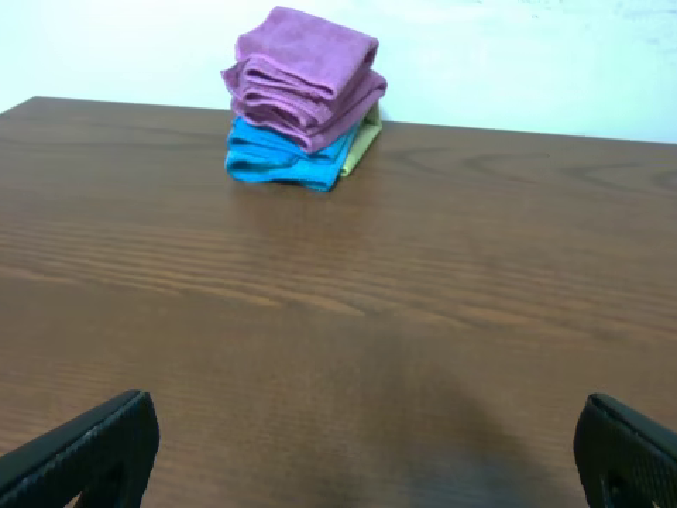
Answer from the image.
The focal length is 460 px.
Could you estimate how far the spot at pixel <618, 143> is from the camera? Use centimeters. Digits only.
55.1
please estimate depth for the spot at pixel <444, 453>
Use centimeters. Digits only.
24.7
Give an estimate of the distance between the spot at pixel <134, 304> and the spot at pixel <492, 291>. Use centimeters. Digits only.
26.7
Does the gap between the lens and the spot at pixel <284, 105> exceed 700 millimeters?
nope
